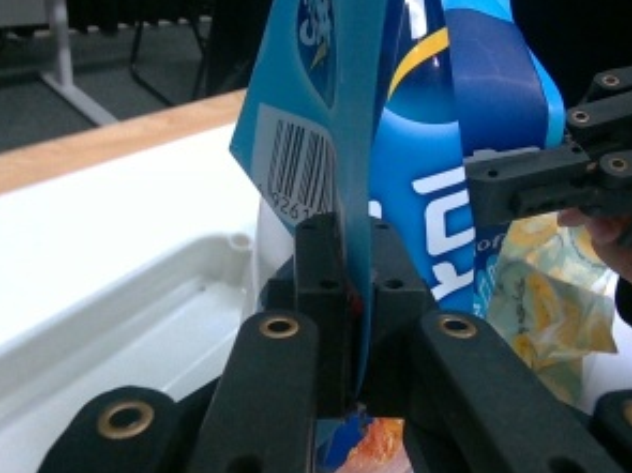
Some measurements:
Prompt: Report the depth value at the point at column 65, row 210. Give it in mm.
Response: 349 mm.

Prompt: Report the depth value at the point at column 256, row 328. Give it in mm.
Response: 73 mm.

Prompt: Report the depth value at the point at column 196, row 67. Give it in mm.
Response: 2124 mm.

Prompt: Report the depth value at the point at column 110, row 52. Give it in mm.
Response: 2057 mm.

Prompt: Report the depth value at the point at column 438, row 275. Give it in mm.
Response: 152 mm.

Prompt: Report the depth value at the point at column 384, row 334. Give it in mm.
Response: 82 mm.

